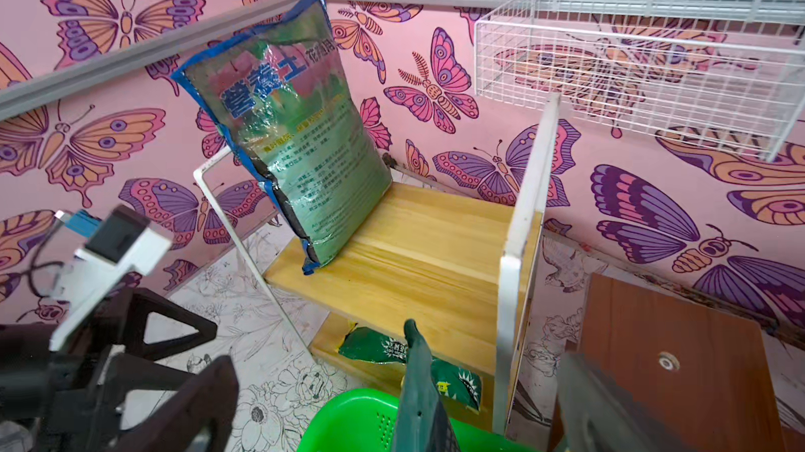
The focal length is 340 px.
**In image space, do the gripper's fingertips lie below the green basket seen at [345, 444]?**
No.

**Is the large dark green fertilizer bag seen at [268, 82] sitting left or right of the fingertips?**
Pretty sure it's left.

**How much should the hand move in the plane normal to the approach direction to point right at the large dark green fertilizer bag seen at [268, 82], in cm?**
To line the gripper up with the large dark green fertilizer bag seen at [268, 82] in its own frame, it should move 12.6 cm left and 2.4 cm up.

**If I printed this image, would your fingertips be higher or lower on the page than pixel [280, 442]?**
The fingertips are higher in the image.

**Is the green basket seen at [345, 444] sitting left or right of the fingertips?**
Pretty sure it's left.

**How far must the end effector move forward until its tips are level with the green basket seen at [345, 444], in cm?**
Looks like 16.7 cm.

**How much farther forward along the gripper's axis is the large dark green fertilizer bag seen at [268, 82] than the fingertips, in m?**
The large dark green fertilizer bag seen at [268, 82]: 0.264 m.

